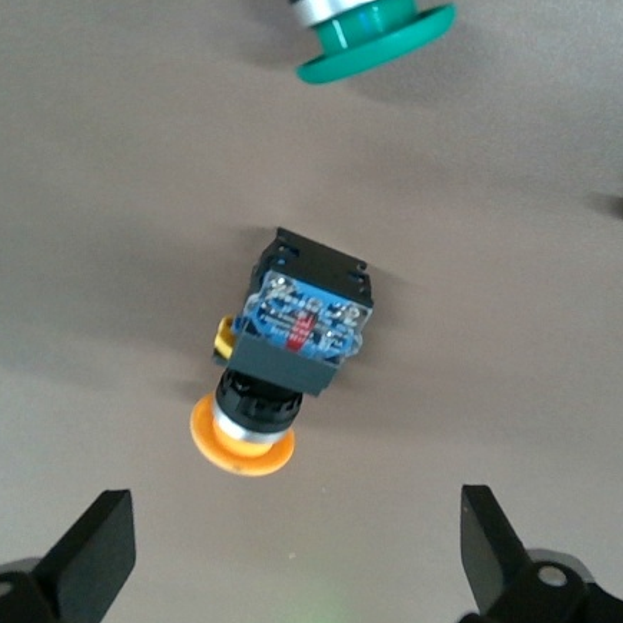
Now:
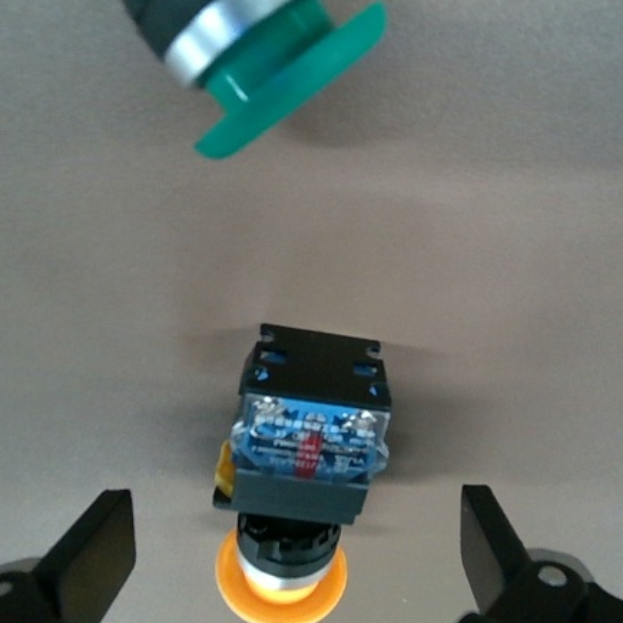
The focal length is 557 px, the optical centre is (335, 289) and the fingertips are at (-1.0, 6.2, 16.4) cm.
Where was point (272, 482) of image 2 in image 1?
[266, 347]
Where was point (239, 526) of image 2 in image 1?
[224, 384]
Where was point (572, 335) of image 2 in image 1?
[509, 290]
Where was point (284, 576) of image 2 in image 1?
[251, 429]
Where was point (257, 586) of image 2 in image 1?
[223, 435]
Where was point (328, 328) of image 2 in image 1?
[330, 243]
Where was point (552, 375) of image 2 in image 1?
[486, 319]
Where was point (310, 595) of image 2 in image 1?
[262, 453]
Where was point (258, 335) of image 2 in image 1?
[275, 235]
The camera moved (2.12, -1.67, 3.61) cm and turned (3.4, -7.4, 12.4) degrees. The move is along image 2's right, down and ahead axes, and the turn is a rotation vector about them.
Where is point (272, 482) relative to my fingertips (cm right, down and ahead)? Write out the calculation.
Same point in image 1: (266, 347)
Lens distortion: small
Without the rotation = (266, 347) rotated by (-3.4, 7.4, -12.4) degrees = (355, 386)
Disparity in y = 386 - 482 = -96 px
Pixels from centre = 386 - 289 = 97 px
Depth = (focal length * move down - pixels from centre * move ahead) / disparity = (557 * (-1.67) - 97 * 3.61) / (-96) = (-930.19 - 350.17) / (-96) = -1280.36 / (-96) = 13.3 cm
Right of the camera = (x - centre x) * depth / focal length = (272 - 335) * 13.3 / 557 = -1.5 cm
Down from the camera = (y - centre y) * depth / focal length = (482 - 289) * 13.3 / 557 = 4.6 cm
From the fingertips = (right, down, depth) - fingertips = (-1.5, 4.6, 13.3) - (-1.0, 6.2, 16.4) = (-0.5, -1.6, -3.1) cm
Is that point where the fingertips would close? no
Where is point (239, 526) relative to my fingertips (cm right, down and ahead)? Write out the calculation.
Same point in image 1: (224, 384)
Lens distortion: small
Without the rotation = (224, 384) rotated by (-3.4, 7.4, -12.4) degrees = (322, 430)
Disparity in y = 430 - 526 = -96 px
Pixels from centre = 430 - 289 = 141 px
Depth = (focal length * move down - pixels from centre * move ahead) / disparity = (557 * (-1.67) - 141 * 3.61) / (-96) = (-930.19 - 509.01) / (-96) = -1439.2 / (-96) = 15.0 cm
Right of the camera = (x - centre x) * depth / focal length = (239 - 335) * 15.0 / 557 = -2.6 cm
Down from the camera = (y - centre y) * depth / focal length = (526 - 289) * 15.0 / 557 = 6.4 cm
From the fingertips = (right, down, depth) - fingertips = (-2.6, 6.4, 15.0) - (-1.0, 6.2, 16.4) = (-1.6, 0.2, -1.4) cm
Is that point where the fingertips would close? yes
